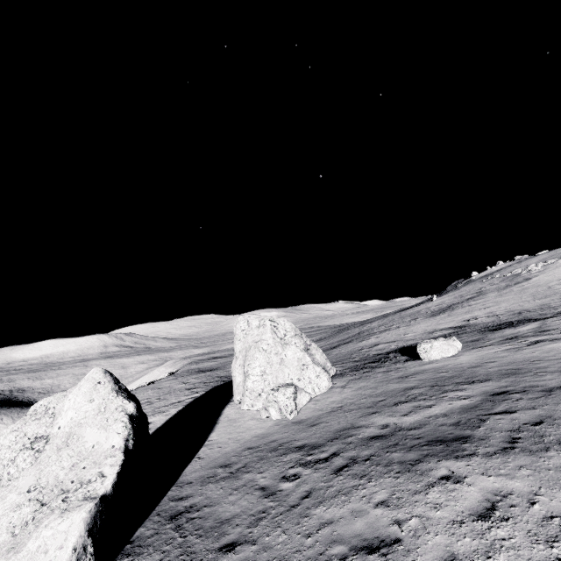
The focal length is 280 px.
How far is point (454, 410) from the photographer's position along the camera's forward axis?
1046 centimetres

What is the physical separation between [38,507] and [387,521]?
10.1 m

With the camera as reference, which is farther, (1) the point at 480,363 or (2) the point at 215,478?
(1) the point at 480,363

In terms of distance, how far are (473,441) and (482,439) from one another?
0.25m

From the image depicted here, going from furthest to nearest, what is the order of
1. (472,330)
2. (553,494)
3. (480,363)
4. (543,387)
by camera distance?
(472,330) > (480,363) > (543,387) > (553,494)

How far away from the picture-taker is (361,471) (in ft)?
27.4

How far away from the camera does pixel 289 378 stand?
1684cm

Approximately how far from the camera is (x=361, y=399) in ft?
48.0

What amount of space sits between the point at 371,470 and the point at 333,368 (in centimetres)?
1118

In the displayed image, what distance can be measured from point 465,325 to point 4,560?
31.7 m

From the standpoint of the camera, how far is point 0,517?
27.0 ft

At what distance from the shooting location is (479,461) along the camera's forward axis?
23.0ft

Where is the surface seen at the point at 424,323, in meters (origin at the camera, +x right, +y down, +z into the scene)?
(17.24, 5.19, 33.53)

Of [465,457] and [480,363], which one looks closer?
[465,457]

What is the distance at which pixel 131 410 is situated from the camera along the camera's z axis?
37.2 ft

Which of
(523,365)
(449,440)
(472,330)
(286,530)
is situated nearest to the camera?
(286,530)

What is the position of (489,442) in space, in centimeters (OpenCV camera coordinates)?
(576, 445, 772)

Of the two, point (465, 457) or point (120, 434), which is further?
point (120, 434)

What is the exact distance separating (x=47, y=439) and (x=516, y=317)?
106 feet

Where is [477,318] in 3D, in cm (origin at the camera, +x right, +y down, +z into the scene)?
(1982, 384, 2825)

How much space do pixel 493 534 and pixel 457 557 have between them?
860mm

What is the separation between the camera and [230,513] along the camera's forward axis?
28.9 feet

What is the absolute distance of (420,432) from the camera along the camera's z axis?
31.1ft
